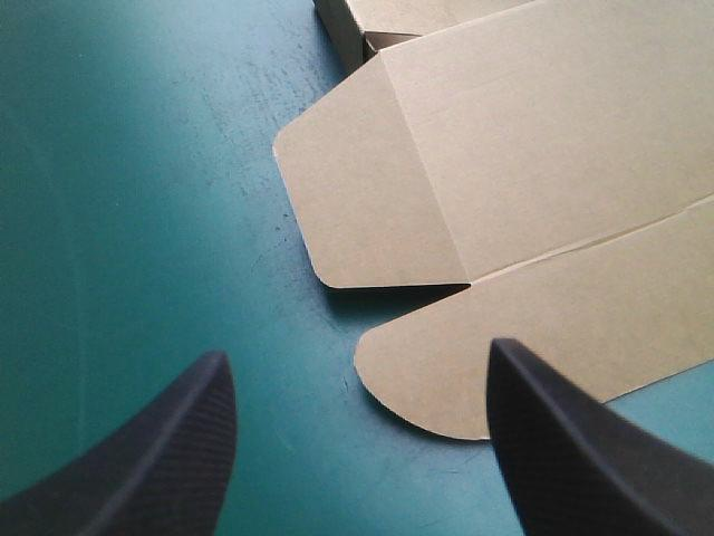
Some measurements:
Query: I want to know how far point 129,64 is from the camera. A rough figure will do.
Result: ~0.55 m
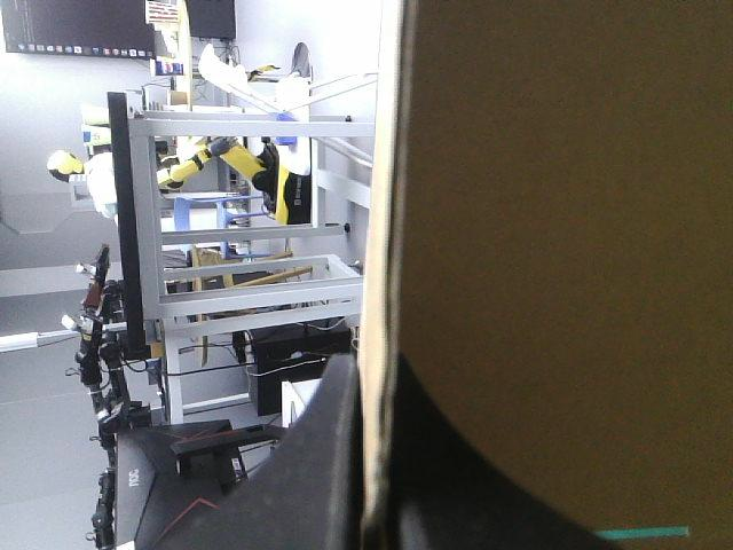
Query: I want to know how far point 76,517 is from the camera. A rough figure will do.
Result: ~2.96 m
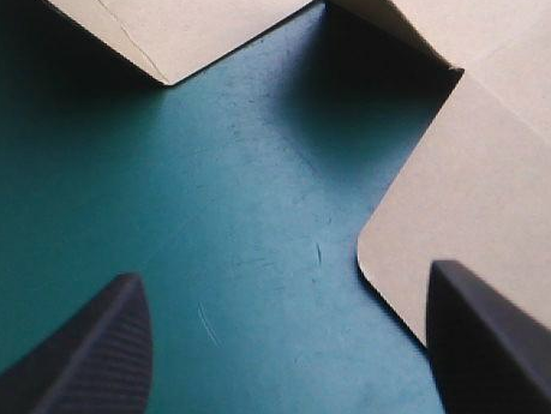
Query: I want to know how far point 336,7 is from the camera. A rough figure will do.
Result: ~0.32 m
